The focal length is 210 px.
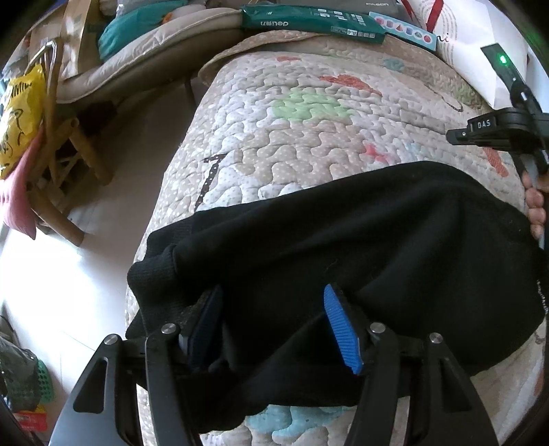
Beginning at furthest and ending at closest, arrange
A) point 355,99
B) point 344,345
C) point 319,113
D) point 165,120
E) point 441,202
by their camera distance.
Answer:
1. point 165,120
2. point 355,99
3. point 319,113
4. point 441,202
5. point 344,345

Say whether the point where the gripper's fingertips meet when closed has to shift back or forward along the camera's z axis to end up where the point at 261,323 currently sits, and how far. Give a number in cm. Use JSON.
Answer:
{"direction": "back", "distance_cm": 2.2}

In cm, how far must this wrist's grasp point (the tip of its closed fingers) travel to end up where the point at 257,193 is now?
7.0

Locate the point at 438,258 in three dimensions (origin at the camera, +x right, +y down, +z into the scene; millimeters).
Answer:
(113, 19, 111)

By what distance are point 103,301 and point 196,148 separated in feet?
1.729

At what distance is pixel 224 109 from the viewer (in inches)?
8.60

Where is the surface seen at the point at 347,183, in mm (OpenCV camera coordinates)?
(51, -32, 136)

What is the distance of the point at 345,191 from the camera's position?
0.440ft

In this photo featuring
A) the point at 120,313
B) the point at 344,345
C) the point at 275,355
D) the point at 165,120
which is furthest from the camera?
the point at 165,120

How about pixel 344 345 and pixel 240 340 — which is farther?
pixel 240 340

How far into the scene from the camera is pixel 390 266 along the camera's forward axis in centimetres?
11.7

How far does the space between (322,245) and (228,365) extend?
8.8 centimetres

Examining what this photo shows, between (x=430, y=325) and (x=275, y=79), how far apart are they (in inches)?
12.89

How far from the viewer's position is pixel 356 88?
242 millimetres

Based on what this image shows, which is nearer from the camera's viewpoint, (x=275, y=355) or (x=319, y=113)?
(x=275, y=355)

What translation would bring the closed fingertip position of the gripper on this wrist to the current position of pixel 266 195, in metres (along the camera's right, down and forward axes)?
(-0.005, -0.061, 0.027)

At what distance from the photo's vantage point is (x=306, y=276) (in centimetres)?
11.9

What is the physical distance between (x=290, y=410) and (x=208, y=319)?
0.256ft

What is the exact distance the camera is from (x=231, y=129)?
0.198m

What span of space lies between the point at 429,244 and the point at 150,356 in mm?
165

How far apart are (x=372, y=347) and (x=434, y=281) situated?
0.085m

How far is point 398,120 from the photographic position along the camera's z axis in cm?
22.6

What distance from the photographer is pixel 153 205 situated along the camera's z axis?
1.840 feet

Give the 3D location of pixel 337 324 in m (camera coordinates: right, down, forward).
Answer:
(0.029, 0.042, 0.086)

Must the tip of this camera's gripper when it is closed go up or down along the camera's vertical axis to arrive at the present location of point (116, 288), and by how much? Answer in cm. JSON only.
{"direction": "down", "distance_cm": 12.3}

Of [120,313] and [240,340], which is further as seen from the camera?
[120,313]

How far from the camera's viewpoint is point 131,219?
0.536 metres
